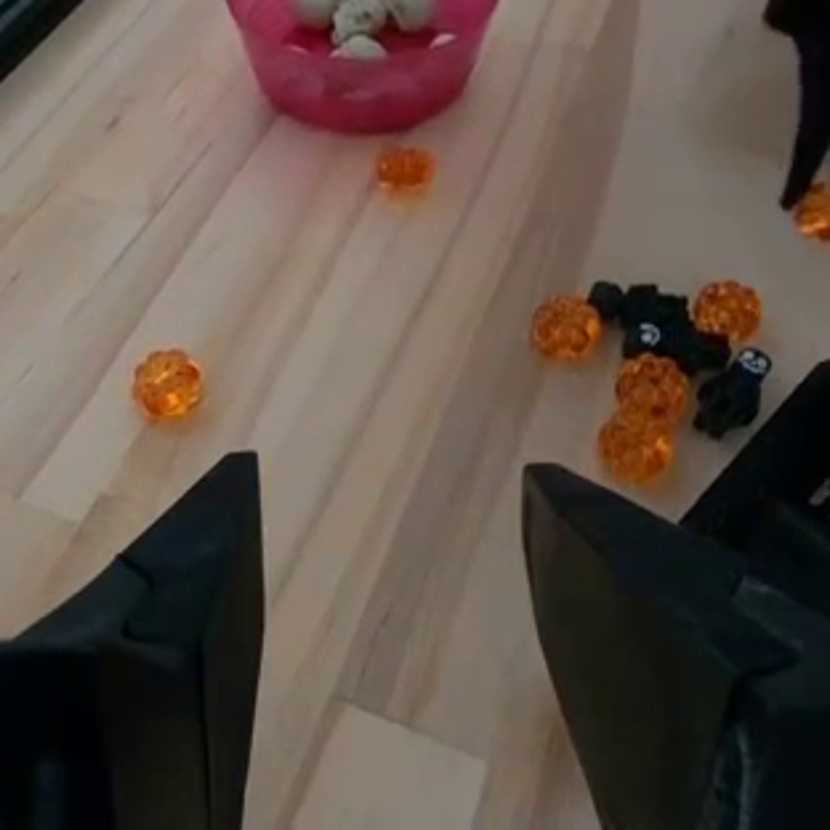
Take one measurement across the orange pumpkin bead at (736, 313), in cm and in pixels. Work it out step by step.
Physical size ≈ 2.3 cm
Edge pixels: (699, 298), (760, 323)
Apparent size = √((760 − 699)² + (323 − 298)²) = 66 px
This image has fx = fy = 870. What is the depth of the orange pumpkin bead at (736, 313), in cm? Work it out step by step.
Depth = focal length × physical size / apparent size = 870 × 2.3 / 66 = 30.3 cm
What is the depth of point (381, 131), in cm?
36.8
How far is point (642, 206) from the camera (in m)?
0.343
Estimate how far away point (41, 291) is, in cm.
32.3
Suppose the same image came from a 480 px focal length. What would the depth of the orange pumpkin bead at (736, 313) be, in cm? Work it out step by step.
Depth = focal length × physical size / apparent size = 480 × 2.3 / 66 = 16.7 cm
